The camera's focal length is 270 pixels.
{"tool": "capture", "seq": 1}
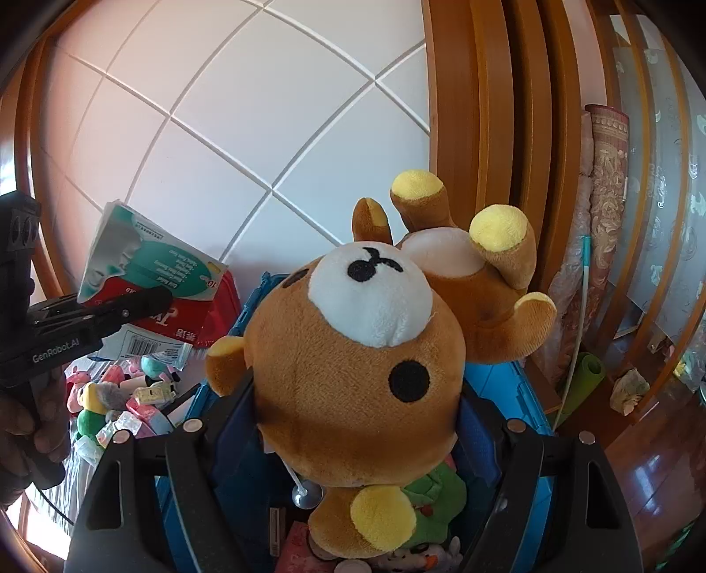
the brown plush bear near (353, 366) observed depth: 8.8 centimetres
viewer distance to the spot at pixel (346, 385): 8.6 centimetres
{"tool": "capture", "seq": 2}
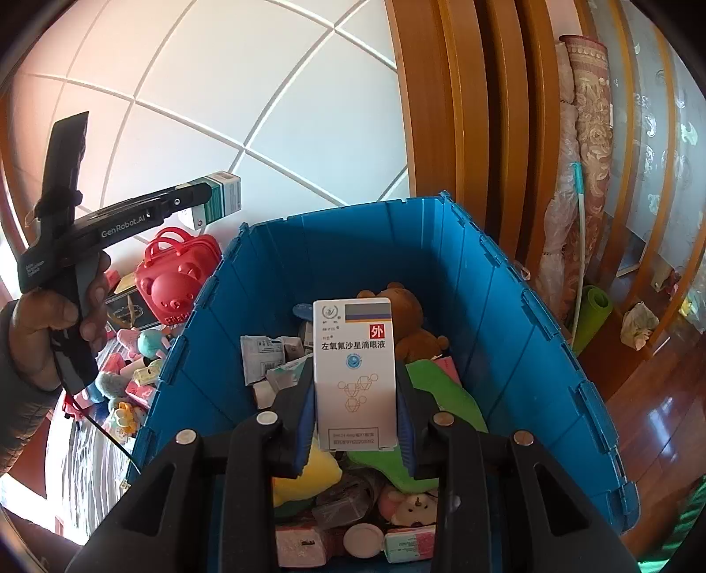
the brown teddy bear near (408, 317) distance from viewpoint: 49.8 centimetres
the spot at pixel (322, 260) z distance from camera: 55.8 centimetres
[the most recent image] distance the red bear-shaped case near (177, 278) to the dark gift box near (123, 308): 33.7 centimetres
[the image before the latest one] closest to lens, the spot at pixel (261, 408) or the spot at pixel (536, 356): the spot at pixel (261, 408)
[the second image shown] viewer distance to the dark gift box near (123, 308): 71.2 centimetres
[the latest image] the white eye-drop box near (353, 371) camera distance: 9.9 centimetres
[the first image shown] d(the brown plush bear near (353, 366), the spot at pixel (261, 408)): 4.1 centimetres
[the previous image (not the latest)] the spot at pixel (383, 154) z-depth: 67.4 centimetres
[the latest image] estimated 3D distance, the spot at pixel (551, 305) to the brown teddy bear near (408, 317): 88.0 centimetres
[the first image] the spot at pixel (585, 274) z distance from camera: 71.0 centimetres
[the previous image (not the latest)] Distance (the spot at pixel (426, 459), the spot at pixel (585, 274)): 103.4 centimetres
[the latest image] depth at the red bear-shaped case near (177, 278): 64.8 centimetres
